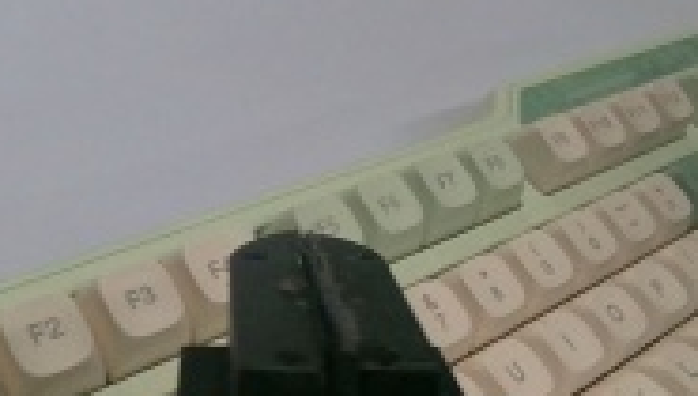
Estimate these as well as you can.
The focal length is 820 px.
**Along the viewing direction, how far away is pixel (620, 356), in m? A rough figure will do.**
About 0.19 metres

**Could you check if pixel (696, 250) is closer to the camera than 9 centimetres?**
No

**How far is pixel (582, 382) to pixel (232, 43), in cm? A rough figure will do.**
About 16 centimetres

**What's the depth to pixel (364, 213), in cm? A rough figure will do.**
About 19 centimetres

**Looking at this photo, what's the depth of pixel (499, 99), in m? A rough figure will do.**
About 0.26 metres

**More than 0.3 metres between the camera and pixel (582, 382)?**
No

